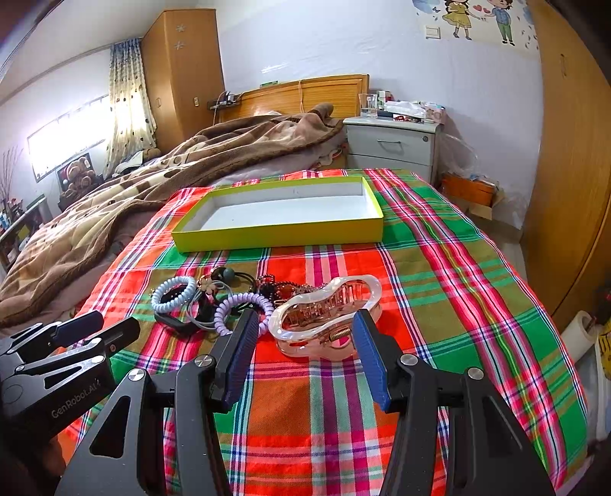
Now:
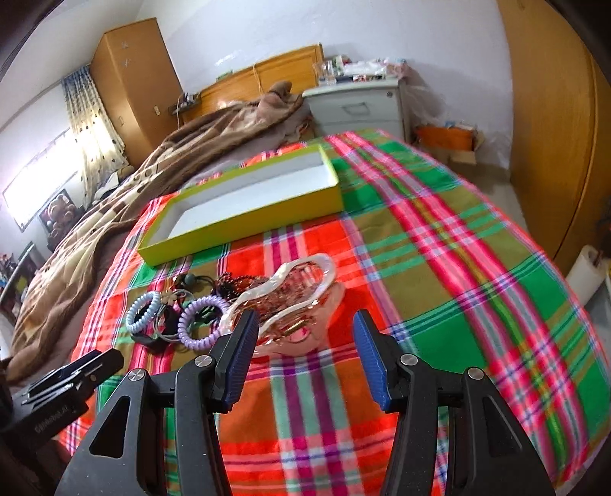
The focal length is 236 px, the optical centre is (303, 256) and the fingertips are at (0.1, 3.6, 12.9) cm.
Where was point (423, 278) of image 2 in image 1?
[445, 312]
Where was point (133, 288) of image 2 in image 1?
[159, 268]
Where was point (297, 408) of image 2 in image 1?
[331, 407]
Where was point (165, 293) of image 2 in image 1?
[203, 281]
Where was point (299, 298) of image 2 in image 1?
[340, 310]
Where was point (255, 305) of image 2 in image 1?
[301, 309]
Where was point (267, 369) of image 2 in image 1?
[307, 368]
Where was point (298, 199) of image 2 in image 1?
[342, 223]
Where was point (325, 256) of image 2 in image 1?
[375, 277]
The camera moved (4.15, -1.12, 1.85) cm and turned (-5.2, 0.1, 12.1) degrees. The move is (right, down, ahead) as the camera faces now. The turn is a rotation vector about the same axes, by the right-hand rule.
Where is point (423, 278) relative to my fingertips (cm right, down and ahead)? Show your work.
Match in image 1: (445, 312)
Lens distortion: too large to triangulate
Depth by eye ≈ 16.6 cm
Right of the camera ≈ 9.3 cm
Down from the camera ≈ 1.8 cm
From the fingertips = (right, down, depth) − fingertips = (9.3, 1.8, 16.6) − (0.1, 3.6, 12.9) = (9.2, -1.8, 3.7) cm
Between the fingers? no
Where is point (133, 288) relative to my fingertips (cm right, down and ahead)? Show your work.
Match in image 1: (159, 268)
Lens distortion: too large to triangulate
Depth by eye ≈ 25.1 cm
Right of the camera ≈ -22.5 cm
Down from the camera ≈ 4.3 cm
From the fingertips = (right, down, depth) − fingertips = (-22.5, 4.3, 25.1) − (0.1, 3.6, 12.9) = (-22.6, 0.7, 12.2) cm
Between the fingers? no
